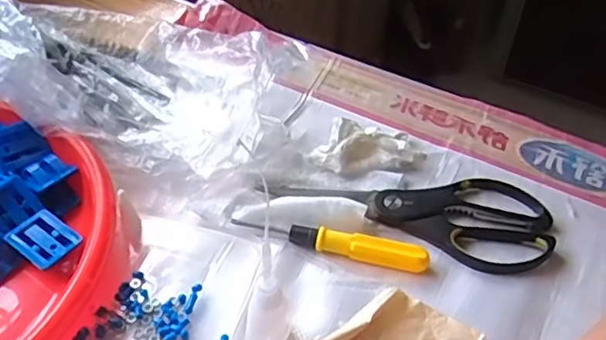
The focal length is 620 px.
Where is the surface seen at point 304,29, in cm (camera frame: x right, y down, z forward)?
(0.3, -34.9, 153.7)

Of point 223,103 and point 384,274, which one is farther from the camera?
point 223,103

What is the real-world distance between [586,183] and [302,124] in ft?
0.81

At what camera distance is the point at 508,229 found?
46.9 cm

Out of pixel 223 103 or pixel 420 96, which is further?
pixel 420 96

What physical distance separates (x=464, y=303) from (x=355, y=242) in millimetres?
86

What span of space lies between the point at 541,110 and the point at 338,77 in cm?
158.7

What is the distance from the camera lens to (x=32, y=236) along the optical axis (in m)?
0.44

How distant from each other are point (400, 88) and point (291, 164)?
0.509 ft

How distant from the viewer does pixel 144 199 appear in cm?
47.8

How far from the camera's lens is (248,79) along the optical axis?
0.51m

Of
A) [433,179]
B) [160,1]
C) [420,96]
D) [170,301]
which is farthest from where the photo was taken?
[160,1]

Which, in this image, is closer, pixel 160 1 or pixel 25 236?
pixel 25 236

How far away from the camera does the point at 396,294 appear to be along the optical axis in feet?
1.33

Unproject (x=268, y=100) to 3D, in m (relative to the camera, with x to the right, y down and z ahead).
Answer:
(-0.032, -0.065, 0.575)

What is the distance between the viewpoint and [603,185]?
1.712ft

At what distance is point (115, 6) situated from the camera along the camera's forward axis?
717mm

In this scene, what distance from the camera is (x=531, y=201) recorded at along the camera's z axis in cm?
49.4

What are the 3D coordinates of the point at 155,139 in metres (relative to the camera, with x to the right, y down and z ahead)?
(-0.119, -0.025, 0.499)

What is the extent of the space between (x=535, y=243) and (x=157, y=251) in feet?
0.92

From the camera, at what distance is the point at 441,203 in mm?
482

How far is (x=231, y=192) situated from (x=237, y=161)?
25mm

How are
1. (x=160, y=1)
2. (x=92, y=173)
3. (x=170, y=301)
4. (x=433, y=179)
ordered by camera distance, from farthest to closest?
1. (x=160, y=1)
2. (x=433, y=179)
3. (x=92, y=173)
4. (x=170, y=301)
